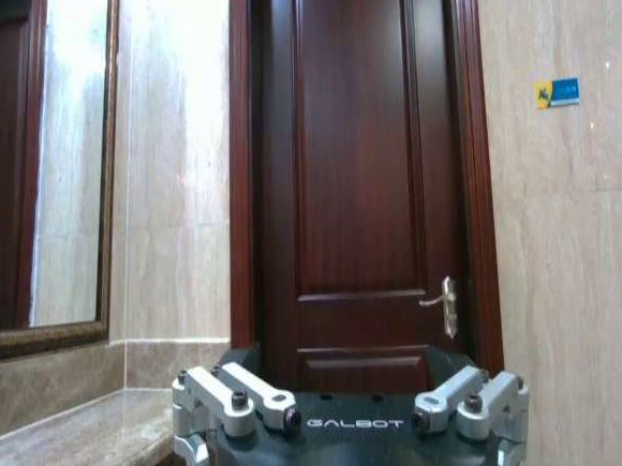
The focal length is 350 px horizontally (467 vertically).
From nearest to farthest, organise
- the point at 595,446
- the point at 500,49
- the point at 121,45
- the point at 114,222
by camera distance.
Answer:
the point at 595,446, the point at 500,49, the point at 114,222, the point at 121,45

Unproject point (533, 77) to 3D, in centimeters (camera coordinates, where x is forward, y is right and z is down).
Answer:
(107.5, 70.6, -37.0)

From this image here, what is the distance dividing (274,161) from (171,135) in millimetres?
388

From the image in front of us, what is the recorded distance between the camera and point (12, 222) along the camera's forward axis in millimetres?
1311

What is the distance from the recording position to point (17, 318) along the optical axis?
126.2 cm

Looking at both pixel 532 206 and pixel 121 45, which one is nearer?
pixel 532 206

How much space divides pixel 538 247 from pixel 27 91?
186.3cm

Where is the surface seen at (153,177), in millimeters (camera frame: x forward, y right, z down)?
(1310, -577, -153)

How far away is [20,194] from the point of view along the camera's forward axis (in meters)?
1.346

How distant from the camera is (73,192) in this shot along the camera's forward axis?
130.0cm

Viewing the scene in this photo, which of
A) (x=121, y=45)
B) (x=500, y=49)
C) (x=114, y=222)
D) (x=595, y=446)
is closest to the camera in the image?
(x=595, y=446)

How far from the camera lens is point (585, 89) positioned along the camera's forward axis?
1.040 metres

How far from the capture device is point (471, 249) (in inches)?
41.61

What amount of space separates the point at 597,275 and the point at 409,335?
0.566 meters

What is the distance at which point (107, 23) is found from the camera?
121.2 centimetres

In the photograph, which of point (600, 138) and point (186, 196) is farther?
point (186, 196)

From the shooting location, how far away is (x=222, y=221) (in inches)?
48.97

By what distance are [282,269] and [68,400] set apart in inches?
26.34

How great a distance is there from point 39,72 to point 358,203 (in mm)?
1261

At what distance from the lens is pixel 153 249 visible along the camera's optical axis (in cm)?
128.2

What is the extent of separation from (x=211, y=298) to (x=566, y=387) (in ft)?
3.693

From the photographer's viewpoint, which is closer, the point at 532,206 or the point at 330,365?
the point at 532,206

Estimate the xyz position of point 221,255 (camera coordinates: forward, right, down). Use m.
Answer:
(1.232, -0.311, 0.059)
